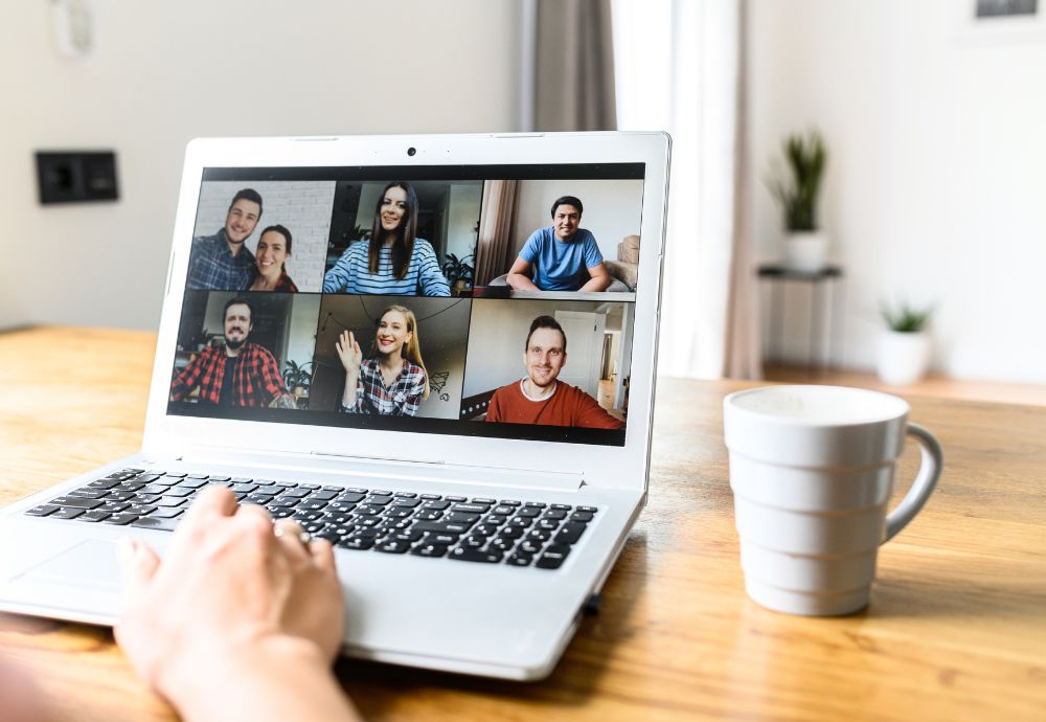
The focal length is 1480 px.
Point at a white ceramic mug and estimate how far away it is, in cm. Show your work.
Location: (819, 491)
Endpoints: (802, 612), (834, 386)
Size in pixels = sqrt((834 - 802)**2 + (612 - 386)**2) = 228 px
True size ~ 12.3 cm
Depth = focal length * true size / size in pixels = 1480 * 12.3 / 228 = 79.8 cm
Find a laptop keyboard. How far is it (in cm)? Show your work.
Location: (347, 515)
Endpoints: (29, 511), (582, 532)
Size in pixels = sqrt((582 - 29)**2 + (532 - 511)**2) = 553 px
True size ~ 33.6 cm
Depth = focal length * true size / size in pixels = 1480 * 33.6 / 553 = 89.9 cm
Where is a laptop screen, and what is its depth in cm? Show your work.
Location: (414, 297)
Endpoints: (184, 301), (632, 297)
Size in pixels = sqrt((632 - 184)**2 + (301 - 297)**2) = 448 px
True size ~ 31.0 cm
Depth = focal length * true size / size in pixels = 1480 * 31.0 / 448 = 102.4 cm
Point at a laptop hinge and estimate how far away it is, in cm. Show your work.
Location: (391, 470)
Endpoints: (184, 454), (583, 482)
Size in pixels = sqrt((583 - 184)**2 + (482 - 454)**2) = 400 px
True size ~ 26.8 cm
Depth = focal length * true size / size in pixels = 1480 * 26.8 / 400 = 99.2 cm
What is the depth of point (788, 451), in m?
0.782
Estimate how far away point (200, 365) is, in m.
1.056
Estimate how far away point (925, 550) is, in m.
0.894
